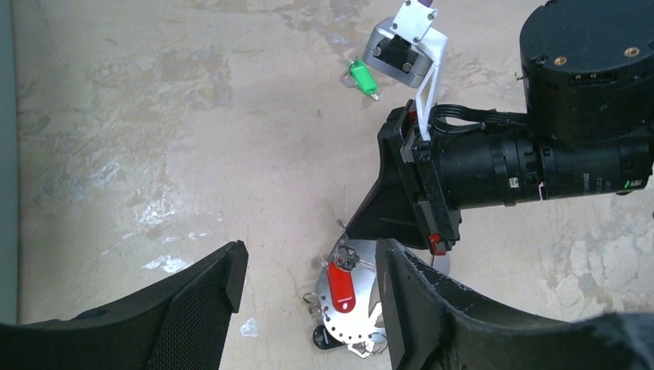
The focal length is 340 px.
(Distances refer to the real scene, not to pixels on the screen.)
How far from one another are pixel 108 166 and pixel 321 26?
0.952ft

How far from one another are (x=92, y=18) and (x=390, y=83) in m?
0.34

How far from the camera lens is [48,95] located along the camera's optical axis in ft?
1.12

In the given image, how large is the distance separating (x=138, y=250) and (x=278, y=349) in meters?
0.16

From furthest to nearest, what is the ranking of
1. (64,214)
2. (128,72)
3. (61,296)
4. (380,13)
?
(380,13), (128,72), (64,214), (61,296)

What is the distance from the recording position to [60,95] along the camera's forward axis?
13.53 inches

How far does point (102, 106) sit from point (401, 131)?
0.31m

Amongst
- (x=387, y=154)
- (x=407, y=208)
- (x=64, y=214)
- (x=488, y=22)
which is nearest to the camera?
(x=387, y=154)

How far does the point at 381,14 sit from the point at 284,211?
0.29 meters

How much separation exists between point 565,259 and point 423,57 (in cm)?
33.1

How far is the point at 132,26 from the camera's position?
1.253ft

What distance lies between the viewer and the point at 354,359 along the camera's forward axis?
1.031ft

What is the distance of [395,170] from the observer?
0.784ft

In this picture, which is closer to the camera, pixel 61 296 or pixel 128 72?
pixel 61 296

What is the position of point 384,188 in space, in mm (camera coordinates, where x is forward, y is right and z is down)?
(255, 43, 2)

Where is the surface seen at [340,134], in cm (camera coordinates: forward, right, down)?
(38.3, 1.5, -5.7)

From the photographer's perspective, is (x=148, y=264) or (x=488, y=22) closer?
(x=148, y=264)

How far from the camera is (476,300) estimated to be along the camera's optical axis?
3.29 inches

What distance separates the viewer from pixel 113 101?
351 mm

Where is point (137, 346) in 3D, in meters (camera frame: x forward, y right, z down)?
(0.061, -0.034, 0.029)

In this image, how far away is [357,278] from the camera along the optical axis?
1.072 ft

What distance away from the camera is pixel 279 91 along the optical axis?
0.39 metres

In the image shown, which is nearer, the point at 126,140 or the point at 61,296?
the point at 61,296
